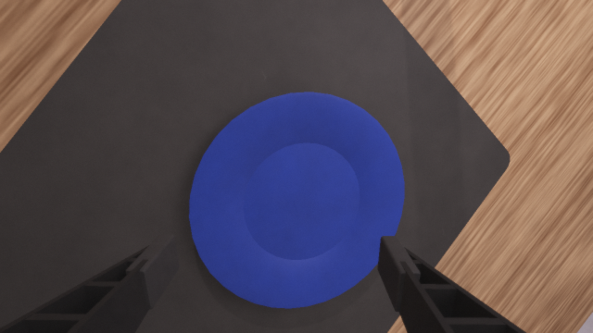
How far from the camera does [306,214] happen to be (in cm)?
23.5

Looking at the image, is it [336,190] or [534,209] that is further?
[534,209]

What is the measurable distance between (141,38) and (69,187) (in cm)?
11.4

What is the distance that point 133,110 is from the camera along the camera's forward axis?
189 millimetres

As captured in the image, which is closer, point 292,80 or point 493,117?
point 292,80

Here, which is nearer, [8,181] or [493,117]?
[8,181]

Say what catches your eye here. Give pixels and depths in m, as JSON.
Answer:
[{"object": "plate", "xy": [296, 200], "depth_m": 0.230}]

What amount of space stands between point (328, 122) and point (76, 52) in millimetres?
179

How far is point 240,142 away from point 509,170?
0.30m

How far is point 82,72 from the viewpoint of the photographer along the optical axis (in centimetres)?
17.7

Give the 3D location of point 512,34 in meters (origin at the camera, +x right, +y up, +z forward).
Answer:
(0.217, 0.132, 0.268)

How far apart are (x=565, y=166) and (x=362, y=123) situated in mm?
290

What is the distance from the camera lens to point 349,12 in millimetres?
218

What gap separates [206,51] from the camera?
0.638 feet

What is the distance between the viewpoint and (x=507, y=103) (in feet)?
0.92

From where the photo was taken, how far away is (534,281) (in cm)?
34.6

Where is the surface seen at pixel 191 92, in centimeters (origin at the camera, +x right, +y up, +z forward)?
(-7.7, 5.5, 19.7)

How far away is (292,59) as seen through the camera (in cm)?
21.2
